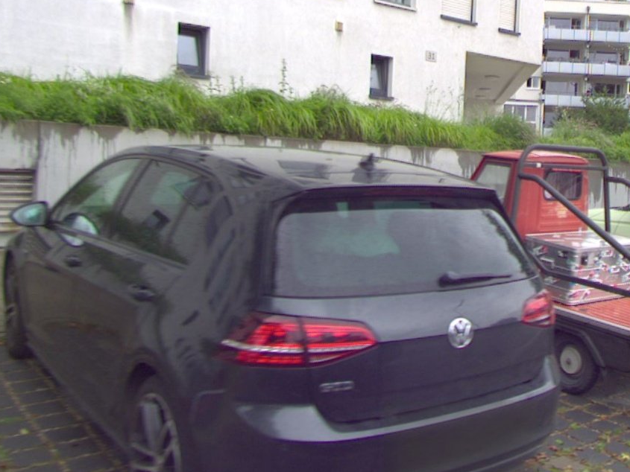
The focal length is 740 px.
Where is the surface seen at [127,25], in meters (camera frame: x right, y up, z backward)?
(-2.93, 3.27, -12.39)

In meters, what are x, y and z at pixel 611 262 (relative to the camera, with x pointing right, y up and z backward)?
(2.07, -0.18, -4.91)

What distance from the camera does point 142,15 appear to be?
12469 mm

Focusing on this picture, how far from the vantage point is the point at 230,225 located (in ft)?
9.28

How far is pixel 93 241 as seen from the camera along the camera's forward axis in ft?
12.6

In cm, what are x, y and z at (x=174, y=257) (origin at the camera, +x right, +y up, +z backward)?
(-54, -8, -307)

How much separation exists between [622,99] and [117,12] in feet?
173

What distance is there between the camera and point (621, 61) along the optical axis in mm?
61746

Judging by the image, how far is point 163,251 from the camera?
3207 millimetres

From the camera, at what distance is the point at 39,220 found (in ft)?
14.5

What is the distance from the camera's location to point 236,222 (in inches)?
111

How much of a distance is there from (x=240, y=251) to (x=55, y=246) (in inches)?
82.1

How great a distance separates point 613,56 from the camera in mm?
58902

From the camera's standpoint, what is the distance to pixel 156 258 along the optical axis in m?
3.18
